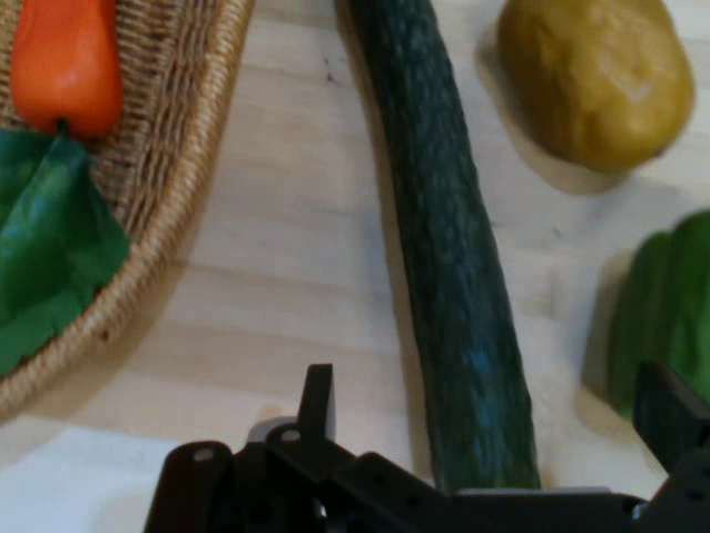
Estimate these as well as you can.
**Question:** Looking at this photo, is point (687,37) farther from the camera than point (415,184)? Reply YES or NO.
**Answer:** YES.

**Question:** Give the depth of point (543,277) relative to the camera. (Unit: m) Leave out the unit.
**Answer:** 0.283

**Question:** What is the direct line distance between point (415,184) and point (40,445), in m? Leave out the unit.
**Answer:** 0.175

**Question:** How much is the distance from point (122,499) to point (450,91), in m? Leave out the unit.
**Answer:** 0.202

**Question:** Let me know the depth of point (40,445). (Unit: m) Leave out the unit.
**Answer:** 0.258

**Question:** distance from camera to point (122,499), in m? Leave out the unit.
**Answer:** 0.254

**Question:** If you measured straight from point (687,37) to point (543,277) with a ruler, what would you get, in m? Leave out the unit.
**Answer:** 0.139

